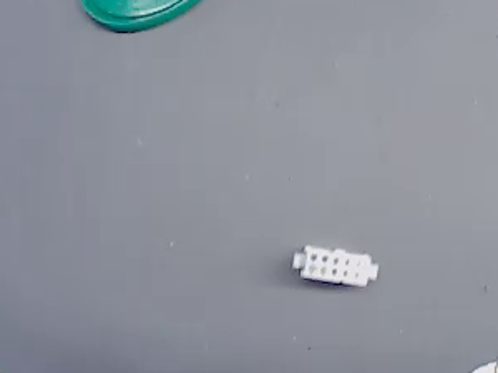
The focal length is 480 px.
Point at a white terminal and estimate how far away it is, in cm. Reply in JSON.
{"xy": [339, 267], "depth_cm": 16.2}
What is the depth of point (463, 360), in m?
0.176
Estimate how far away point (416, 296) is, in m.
0.181
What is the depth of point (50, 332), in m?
0.169
